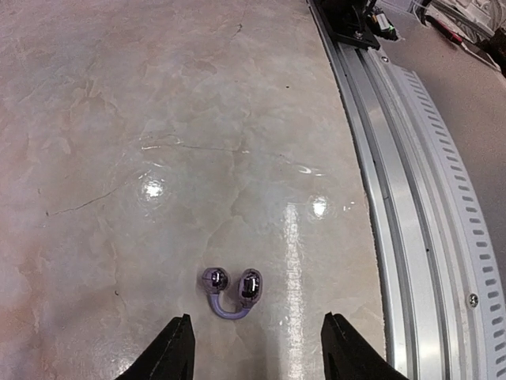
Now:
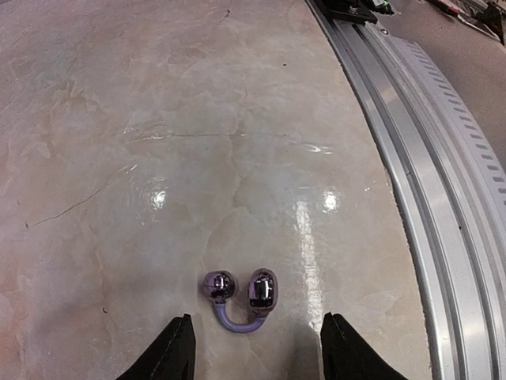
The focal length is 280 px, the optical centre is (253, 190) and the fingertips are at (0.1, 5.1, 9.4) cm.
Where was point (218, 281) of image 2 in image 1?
[215, 276]
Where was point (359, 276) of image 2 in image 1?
[330, 283]
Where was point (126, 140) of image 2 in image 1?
[141, 146]
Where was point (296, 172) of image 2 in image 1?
[286, 189]
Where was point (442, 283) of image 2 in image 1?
[403, 296]
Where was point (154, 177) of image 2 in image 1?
[165, 182]
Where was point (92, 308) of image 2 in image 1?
[105, 291]
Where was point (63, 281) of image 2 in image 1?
[80, 266]
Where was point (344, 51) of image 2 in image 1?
[344, 76]
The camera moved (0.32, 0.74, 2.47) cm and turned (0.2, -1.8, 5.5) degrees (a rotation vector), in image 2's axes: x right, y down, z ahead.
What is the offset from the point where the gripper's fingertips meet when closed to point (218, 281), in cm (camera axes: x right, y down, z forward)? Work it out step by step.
Same point in image 1: (215, 276)
Lens distortion: small
With the camera's turn undone = (215, 276) rotated by (-0.2, 1.8, -5.5) degrees = (232, 280)
Disparity in x = 232 - 218 = 14 px
Pixels from centre = 232 - 253 = -21 px
Depth = (focal length * move right - pixels from centre * move ahead) / disparity = (280 * 0.32 - (-21) * 2.47) / 14 = (89.6 - (-51.87)) / 14 = 141.47 / 14 = 10.1 cm
Right of the camera = (x - centre x) * depth / focal length = (218 - 253) * 10.1 / 280 = -1.3 cm
Down from the camera = (y - centre y) * depth / focal length = (281 - 190) * 10.1 / 280 = 3.3 cm
Offset = (right, down, depth) - fingertips = (-1.3, 3.3, 10.1) - (0.1, 5.1, 9.4) = (-1.4, -1.8, 0.7) cm
Between the fingers? maybe
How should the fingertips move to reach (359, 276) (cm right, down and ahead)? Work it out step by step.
Same point in image 1: (330, 283)
Lens distortion: too large to triangulate
Depth by eye ≈ 11.8 cm
Right of the camera ≈ 4.8 cm
Down from the camera ≈ 3.9 cm
Offset = (right, down, depth) - fingertips = (4.8, 3.9, 11.8) - (0.1, 5.1, 9.4) = (4.7, -1.2, 2.4) cm
Between the fingers? no
